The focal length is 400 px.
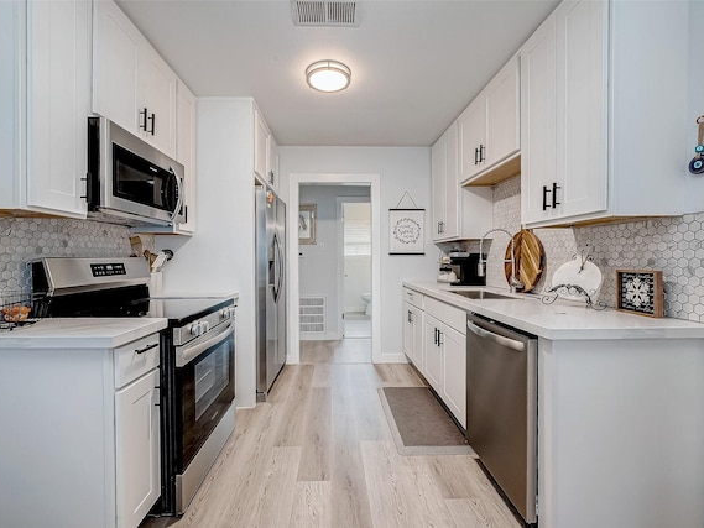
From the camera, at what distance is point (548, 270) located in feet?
8.75

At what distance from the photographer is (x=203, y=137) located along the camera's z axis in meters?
2.97

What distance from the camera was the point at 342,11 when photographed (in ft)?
6.40

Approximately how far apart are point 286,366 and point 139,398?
2.72 m

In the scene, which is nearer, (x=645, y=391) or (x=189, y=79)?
(x=645, y=391)

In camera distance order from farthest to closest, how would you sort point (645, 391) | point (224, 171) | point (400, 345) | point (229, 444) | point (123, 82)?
point (400, 345) > point (224, 171) > point (229, 444) > point (123, 82) > point (645, 391)

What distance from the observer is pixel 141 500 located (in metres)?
1.51

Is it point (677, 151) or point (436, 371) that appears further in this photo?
point (436, 371)

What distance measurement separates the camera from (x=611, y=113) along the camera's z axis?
1623 millimetres

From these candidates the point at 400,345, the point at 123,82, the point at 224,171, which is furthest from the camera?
the point at 400,345

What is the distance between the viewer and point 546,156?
2086 millimetres

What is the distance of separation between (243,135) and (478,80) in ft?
5.72

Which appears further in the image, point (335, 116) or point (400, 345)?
point (400, 345)

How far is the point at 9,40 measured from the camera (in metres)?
1.32

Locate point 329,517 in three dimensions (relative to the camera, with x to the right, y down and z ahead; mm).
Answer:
(-101, 1120, 1741)

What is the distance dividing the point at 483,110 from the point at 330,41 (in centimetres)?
127

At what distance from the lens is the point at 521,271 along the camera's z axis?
2.93m

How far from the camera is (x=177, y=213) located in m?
2.35

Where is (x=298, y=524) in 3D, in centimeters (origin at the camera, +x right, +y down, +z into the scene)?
(-23, 112, 169)

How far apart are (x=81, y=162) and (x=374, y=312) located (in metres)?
3.15

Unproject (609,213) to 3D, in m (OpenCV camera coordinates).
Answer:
(1.04, -0.21, 1.64)

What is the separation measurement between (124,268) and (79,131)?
35.5 inches

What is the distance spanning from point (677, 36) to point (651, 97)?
0.26 meters
